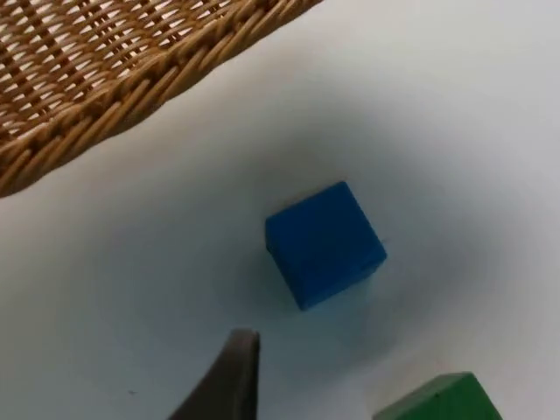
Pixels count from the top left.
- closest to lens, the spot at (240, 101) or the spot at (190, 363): the spot at (190, 363)
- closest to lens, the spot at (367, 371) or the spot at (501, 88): the spot at (367, 371)
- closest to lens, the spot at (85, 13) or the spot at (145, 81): the spot at (145, 81)
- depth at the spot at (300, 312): 0.331 m
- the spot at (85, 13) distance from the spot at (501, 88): 0.289 m
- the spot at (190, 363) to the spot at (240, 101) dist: 0.183 m
